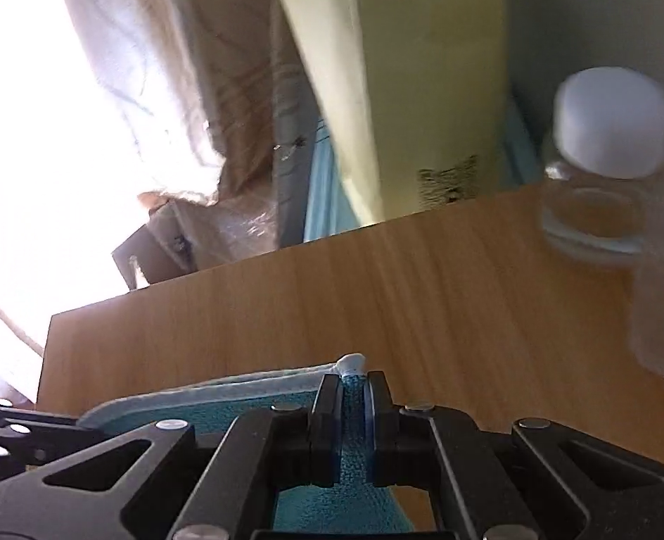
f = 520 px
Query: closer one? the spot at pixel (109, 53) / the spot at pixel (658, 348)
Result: spot at pixel (658, 348)
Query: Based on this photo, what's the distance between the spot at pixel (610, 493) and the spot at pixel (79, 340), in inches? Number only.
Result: 15.5
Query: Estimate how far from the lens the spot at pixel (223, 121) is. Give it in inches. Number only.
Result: 30.4
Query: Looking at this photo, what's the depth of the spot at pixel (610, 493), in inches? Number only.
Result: 2.4
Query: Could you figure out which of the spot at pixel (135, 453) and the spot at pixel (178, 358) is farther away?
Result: spot at pixel (178, 358)
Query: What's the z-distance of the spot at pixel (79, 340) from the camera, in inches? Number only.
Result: 14.6
